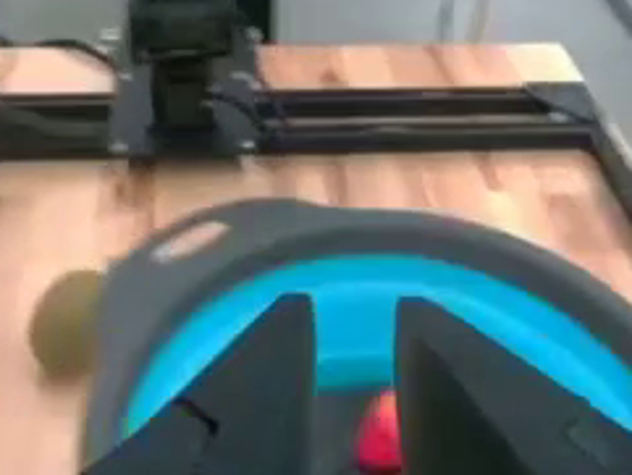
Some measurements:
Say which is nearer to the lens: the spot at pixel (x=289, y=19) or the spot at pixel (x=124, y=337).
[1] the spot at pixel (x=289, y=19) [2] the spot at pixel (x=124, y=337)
[2]
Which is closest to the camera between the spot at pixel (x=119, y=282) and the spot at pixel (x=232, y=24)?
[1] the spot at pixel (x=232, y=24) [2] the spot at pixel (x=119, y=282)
[2]
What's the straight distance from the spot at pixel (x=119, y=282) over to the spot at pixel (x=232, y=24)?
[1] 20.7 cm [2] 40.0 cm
[2]
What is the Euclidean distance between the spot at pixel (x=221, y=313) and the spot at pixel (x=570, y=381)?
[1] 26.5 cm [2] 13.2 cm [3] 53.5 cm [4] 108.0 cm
[2]
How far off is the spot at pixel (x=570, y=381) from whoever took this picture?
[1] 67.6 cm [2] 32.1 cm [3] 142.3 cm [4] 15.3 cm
[2]
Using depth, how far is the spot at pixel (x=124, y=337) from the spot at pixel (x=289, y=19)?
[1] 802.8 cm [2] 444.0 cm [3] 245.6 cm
[3]
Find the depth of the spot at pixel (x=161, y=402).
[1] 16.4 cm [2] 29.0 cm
[2]
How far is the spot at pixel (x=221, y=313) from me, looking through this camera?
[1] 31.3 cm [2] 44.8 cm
[1]
